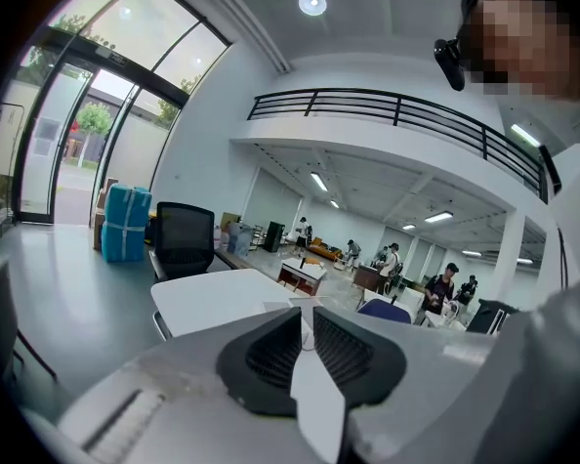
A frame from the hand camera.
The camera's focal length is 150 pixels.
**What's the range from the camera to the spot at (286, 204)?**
Roughly 5438 mm

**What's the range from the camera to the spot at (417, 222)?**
Roughly 3678 mm

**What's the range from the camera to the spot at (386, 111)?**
Roughly 1623 mm

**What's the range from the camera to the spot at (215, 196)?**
Roughly 3191 mm

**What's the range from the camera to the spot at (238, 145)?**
Roughly 3169 mm

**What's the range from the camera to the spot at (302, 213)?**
Roughly 5417 mm

